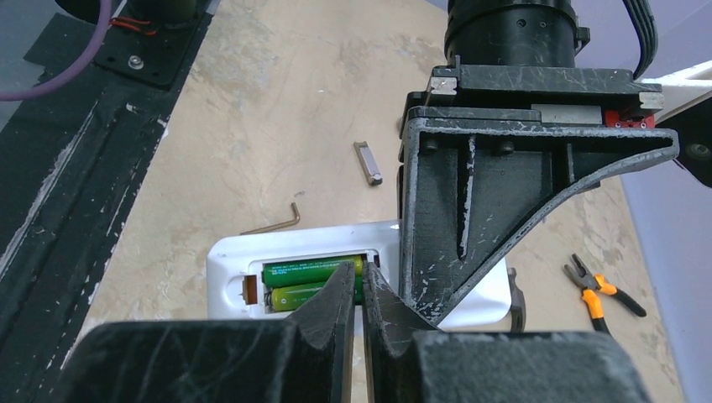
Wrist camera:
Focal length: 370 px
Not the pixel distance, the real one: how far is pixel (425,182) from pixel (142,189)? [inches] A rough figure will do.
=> 11 inches
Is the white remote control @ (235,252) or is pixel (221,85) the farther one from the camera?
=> pixel (221,85)
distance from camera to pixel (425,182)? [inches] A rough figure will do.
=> 6 inches
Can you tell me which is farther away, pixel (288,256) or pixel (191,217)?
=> pixel (191,217)
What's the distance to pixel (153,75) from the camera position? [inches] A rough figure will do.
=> 14 inches
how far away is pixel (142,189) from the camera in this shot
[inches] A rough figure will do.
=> 13 inches
